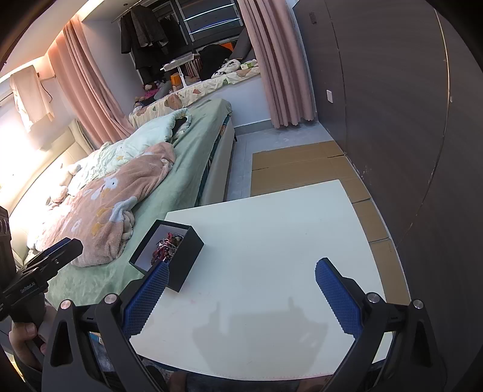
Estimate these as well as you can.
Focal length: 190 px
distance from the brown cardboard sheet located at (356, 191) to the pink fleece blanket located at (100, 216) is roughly 117 centimeters
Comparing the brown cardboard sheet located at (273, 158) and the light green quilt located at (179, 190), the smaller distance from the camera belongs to the light green quilt.
